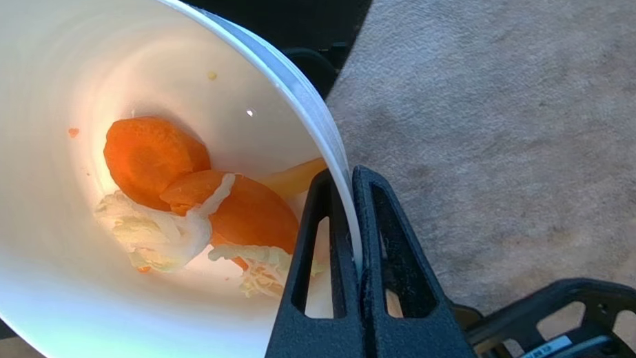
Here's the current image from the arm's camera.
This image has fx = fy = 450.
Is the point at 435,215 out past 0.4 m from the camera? Yes
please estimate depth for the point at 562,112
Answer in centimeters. 73 cm
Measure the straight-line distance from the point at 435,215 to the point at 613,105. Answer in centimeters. 34 cm
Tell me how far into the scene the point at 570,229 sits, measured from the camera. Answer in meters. 0.81 m
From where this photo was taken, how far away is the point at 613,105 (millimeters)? 719 mm
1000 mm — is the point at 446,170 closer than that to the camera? Yes
